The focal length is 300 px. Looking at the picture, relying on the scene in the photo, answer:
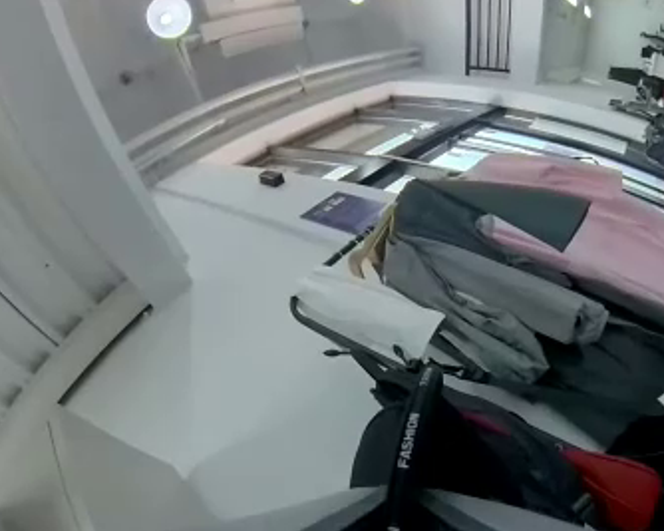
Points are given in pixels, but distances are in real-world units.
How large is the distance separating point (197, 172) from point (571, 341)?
3312 mm

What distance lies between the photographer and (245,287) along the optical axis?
4.499ft

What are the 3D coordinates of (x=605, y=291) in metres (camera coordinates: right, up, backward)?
(0.589, -0.022, -0.491)

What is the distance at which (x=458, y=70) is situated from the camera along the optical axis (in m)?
5.04

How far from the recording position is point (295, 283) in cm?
129.1

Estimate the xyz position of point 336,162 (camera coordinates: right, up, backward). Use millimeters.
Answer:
(30, 1062, -3183)

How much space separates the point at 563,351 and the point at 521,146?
3.02 meters

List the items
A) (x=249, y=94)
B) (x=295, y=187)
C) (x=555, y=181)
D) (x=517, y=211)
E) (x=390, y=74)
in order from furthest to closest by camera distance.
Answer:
(x=390, y=74) → (x=249, y=94) → (x=295, y=187) → (x=555, y=181) → (x=517, y=211)

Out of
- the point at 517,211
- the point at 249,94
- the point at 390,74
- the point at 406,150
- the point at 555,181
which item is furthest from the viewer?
the point at 390,74

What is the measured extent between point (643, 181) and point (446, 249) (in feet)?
9.96

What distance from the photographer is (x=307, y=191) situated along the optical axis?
193.0cm

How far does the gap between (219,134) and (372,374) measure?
3872 mm

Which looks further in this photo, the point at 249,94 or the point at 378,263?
the point at 249,94

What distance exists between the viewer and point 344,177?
2.61 m

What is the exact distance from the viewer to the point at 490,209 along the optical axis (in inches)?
27.02

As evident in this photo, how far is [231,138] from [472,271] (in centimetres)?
383.4

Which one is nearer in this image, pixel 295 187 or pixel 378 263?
pixel 378 263

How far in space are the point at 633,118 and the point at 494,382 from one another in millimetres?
4689

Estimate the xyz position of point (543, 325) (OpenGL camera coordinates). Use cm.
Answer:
(42.1, -10.2, -49.7)

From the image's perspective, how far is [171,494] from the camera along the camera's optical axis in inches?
23.12

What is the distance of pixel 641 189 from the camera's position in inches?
73.26

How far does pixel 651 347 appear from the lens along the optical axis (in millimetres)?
413

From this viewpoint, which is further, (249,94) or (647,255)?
(249,94)
